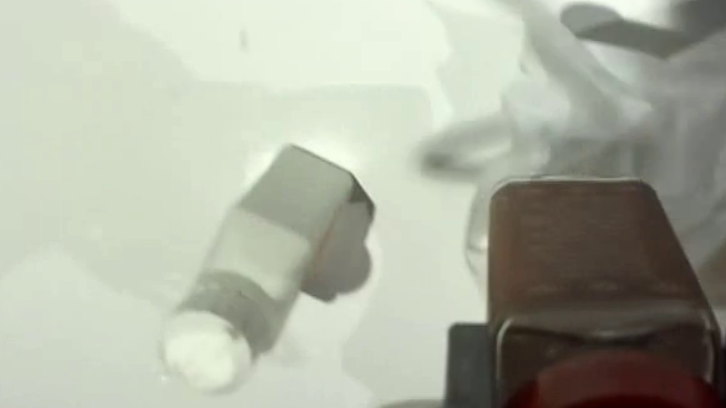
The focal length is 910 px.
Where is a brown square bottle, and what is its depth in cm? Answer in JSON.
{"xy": [593, 289], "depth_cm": 17.6}
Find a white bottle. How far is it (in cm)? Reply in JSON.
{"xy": [294, 227], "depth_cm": 32.8}
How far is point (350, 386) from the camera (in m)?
0.44
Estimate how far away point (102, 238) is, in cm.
42.5
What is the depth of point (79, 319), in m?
0.45
